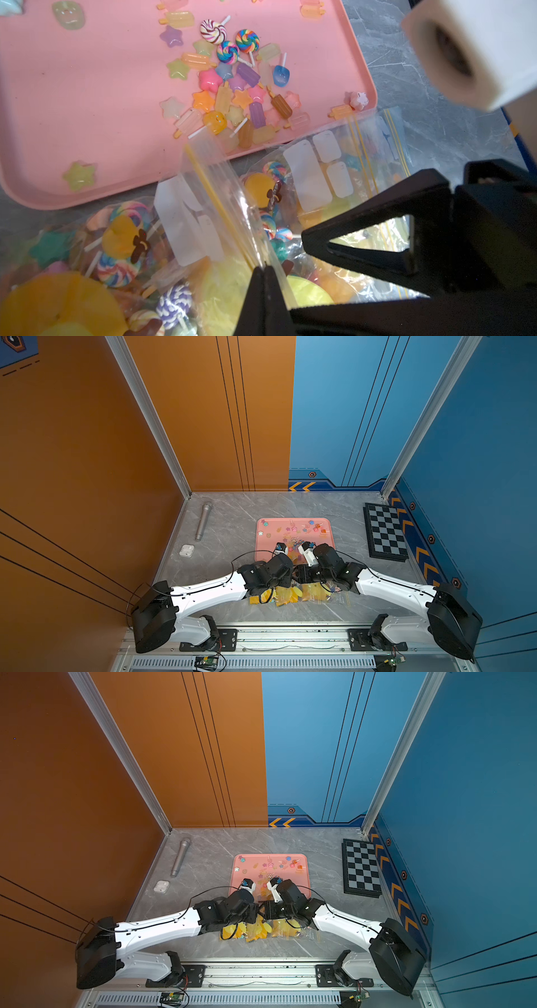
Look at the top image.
Measured from the camera, the spot at <302, 73> is 247 mm away.
The real-world distance between the spot at <171, 253> and the tray @ <67, 115> is approximately 142 mm.
Measured from the camera, the tray @ <67, 115> is 162 mm away.
From the lens, the spot at <160, 271> is about 146 mm away.
